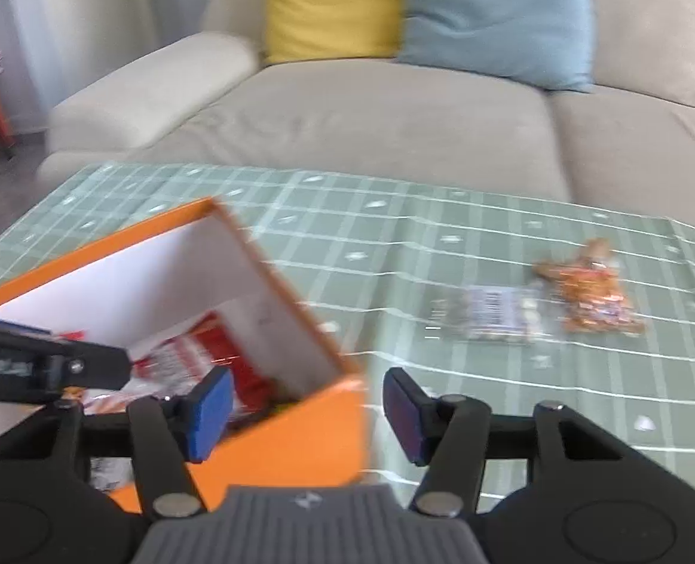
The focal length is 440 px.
Q1. How do the surface at [1, 391] and the surface at [20, 316] compare, which is closer to the camera?
A1. surface at [1, 391]

Q2. Estimate the true distance between the surface at [623, 296] and the surface at [1, 391]. [cm]
A2. 45.2

Q3. Less than 5 cm from the camera: is that where the surface at [11, 367] is?
A3. No.

Q4. closest to cam between the surface at [548, 39] and the surface at [623, 296]?
A4. surface at [623, 296]

Q5. Measure how far the surface at [548, 39] and the surface at [664, 316] are from each other. [cm]
A5. 68.8

Q6. I'd like the distance from the camera to the surface at [664, 316]. [cm]
A6. 37.0

Q7. Let me check the distance from the surface at [134, 273] to the surface at [11, 367]. [cm]
A7. 26.3

Q8. Estimate depth: the surface at [134, 273]. [cm]
A8. 33.9

